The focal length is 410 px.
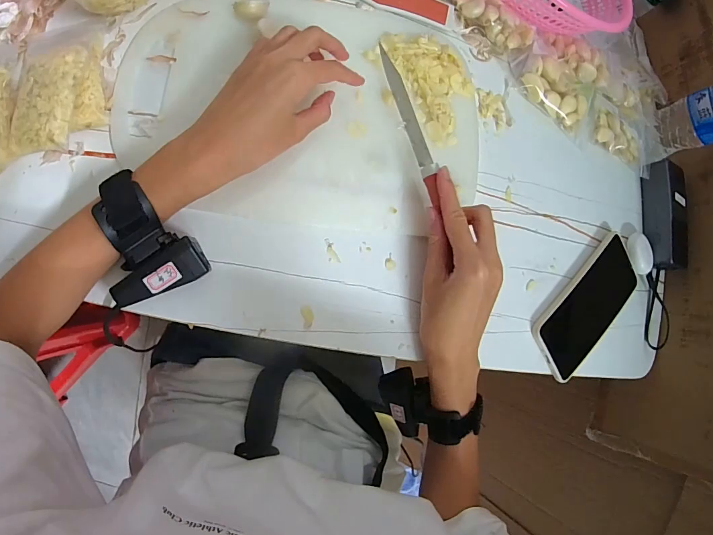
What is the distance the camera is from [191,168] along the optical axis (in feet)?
0.80

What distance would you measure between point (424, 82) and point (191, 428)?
391 millimetres

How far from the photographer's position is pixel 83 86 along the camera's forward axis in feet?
0.83

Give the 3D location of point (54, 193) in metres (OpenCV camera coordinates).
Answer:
(-0.240, -0.060, 0.261)

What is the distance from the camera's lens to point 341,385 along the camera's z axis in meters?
0.45

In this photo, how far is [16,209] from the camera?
252 mm

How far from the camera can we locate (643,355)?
1.432 feet

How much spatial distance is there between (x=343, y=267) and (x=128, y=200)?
0.17 meters

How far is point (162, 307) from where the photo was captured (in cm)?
28.5

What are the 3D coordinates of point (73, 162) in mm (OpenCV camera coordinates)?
(-225, -86, 268)

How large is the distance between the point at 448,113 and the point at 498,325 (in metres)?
0.19

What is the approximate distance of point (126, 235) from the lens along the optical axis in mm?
226

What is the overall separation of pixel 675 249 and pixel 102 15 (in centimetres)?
66.2

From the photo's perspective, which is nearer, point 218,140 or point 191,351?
point 218,140

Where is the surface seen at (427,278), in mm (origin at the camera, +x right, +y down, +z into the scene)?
(56, 9, 318)

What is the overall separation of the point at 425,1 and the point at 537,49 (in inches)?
5.28

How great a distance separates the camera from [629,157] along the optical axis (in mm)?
416

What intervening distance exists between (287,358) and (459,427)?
8.36 inches

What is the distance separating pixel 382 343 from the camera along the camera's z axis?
333 mm
